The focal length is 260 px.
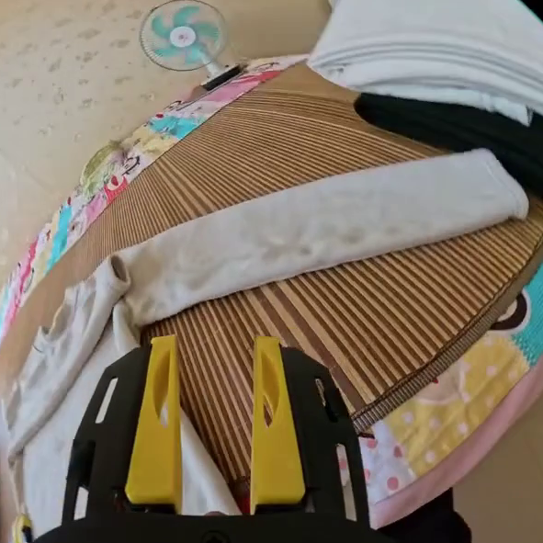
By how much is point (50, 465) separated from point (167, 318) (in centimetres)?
31.4

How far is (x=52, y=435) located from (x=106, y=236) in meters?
0.470

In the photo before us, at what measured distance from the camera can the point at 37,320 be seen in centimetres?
51.7

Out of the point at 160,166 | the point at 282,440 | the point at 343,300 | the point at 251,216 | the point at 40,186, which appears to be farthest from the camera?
the point at 40,186

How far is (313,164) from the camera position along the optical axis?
366mm

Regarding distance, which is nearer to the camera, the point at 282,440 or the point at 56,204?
the point at 282,440

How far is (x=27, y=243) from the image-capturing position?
3.785 ft

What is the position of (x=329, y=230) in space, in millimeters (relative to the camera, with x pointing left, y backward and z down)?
(-59, -268, -43)

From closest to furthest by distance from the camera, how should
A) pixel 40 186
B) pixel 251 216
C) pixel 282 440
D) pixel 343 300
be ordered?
1. pixel 282 440
2. pixel 343 300
3. pixel 251 216
4. pixel 40 186

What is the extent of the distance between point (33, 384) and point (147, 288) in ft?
1.126

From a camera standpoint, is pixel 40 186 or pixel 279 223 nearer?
pixel 279 223

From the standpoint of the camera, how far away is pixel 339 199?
11.29 inches

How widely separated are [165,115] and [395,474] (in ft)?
4.784

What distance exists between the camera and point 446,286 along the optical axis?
0.199m

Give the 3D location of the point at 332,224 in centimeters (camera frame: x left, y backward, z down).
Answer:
(-6.2, -27.1, -4.9)

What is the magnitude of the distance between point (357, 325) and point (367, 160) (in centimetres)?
23.4

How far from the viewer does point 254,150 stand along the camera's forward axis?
1.507ft

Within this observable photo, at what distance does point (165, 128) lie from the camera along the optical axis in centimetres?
93.9

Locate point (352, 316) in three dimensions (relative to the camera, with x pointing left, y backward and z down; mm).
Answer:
(-68, -214, 35)

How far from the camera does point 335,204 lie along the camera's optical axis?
0.285 meters

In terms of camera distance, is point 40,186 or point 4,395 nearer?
point 4,395

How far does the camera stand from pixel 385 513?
116 mm

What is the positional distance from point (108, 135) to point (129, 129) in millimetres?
113
